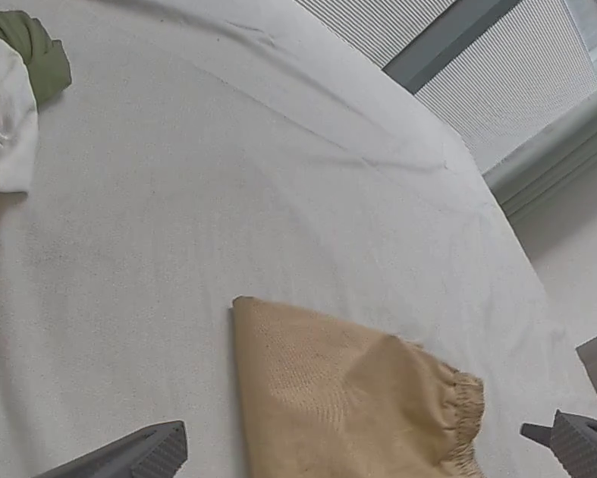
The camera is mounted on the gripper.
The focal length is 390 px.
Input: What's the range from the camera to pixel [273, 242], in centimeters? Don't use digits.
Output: thirty-eight centimetres
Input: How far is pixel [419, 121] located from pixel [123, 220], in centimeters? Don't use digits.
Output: one hundred four centimetres
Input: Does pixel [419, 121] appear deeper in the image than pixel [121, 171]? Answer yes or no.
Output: yes
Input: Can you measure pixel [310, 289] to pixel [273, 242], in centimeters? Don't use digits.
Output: six centimetres
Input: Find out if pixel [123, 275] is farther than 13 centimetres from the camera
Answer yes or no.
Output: yes
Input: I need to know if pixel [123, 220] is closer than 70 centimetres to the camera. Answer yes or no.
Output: yes
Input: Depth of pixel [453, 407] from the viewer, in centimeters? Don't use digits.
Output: thirty-three centimetres
